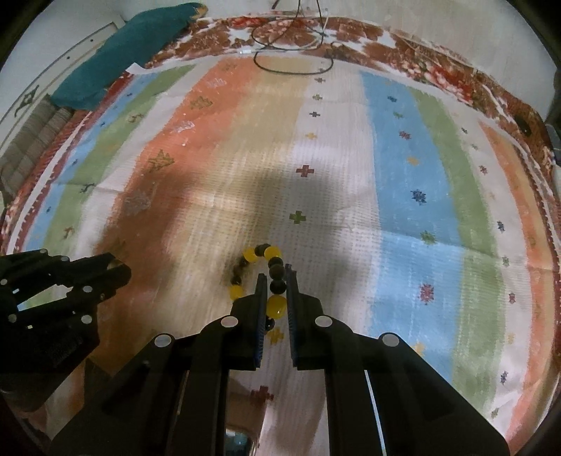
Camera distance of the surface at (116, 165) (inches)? approx. 9.9 in
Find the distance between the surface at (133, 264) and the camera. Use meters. approx. 0.189 m
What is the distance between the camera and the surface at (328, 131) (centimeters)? approx. 26.3 cm
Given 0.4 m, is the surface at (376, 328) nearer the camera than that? yes
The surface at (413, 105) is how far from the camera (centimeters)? approx. 31.1 cm
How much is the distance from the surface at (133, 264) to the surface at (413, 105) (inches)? approx. 20.5 in
